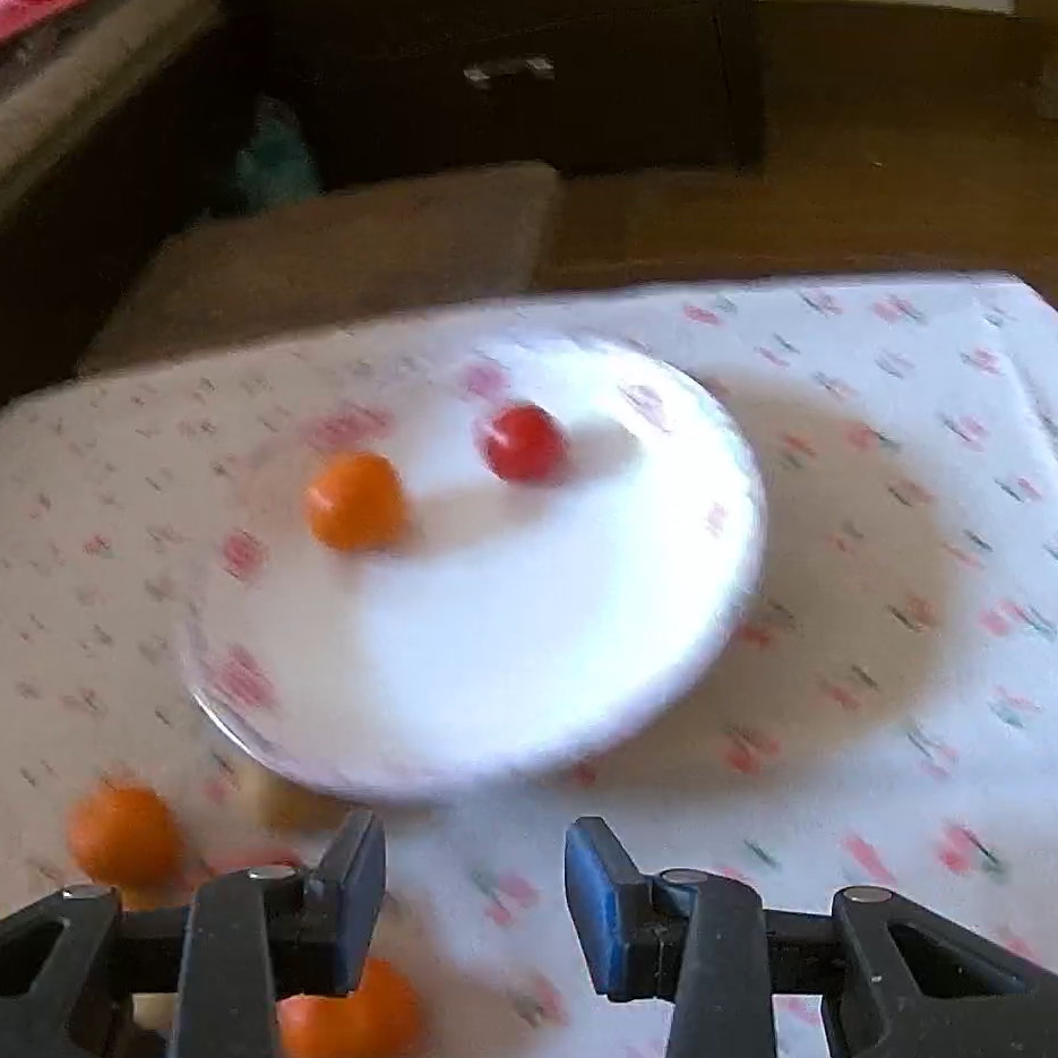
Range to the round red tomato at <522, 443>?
The camera is 28.1cm from the round red tomato at <522, 443>.

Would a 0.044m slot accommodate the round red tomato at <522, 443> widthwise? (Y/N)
Y

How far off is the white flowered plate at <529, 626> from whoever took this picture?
Estimated at 26.2cm.

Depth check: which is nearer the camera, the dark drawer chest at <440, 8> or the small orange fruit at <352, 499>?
Pretty sure it's the small orange fruit.

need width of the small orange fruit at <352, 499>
I'd say 3.5cm.

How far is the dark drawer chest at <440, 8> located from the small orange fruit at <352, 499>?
Approximately 77.9cm.

